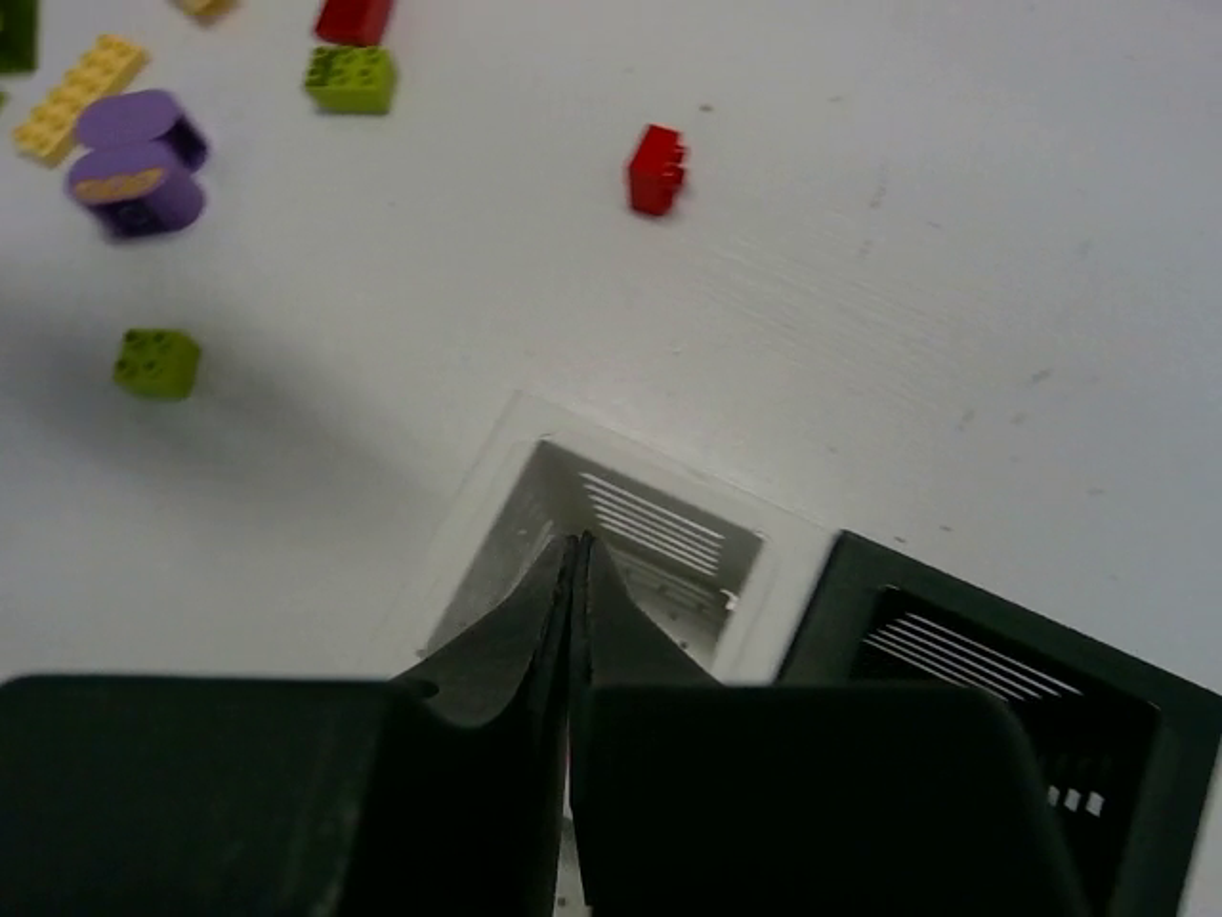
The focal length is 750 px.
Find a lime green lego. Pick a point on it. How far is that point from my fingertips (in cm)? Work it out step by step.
Where the fingertips would meet: at (579, 553), depth ≈ 14.9 cm
Lime green lego: at (350, 81), depth ≈ 43.7 cm
Forward = object depth − fingertip depth = 43.7 − 14.9 = 28.8 cm
Right of the fingertips ≈ -14.8 cm
Down from the fingertips ≈ -24.5 cm
Total distance = √(forward² + right² + down²) = √(28.8² + (-14.8)² + (-24.5)²) = 40.6 cm
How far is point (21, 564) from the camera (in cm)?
37.6
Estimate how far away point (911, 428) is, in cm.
35.7
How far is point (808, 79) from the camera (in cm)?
43.1
